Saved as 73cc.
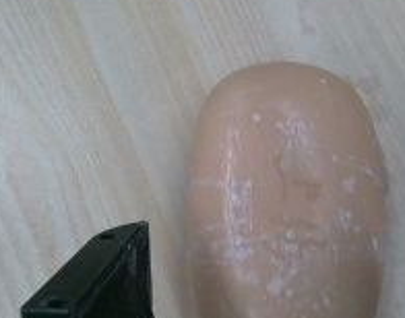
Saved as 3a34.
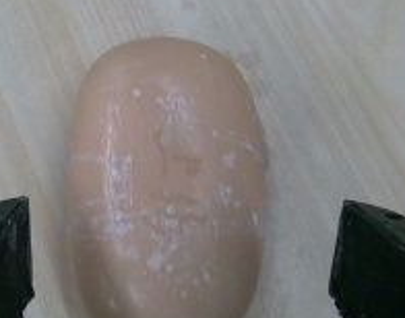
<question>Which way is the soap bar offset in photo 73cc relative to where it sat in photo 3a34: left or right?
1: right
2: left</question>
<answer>1: right</answer>
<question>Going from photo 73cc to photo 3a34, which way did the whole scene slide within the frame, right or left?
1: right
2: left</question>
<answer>2: left</answer>
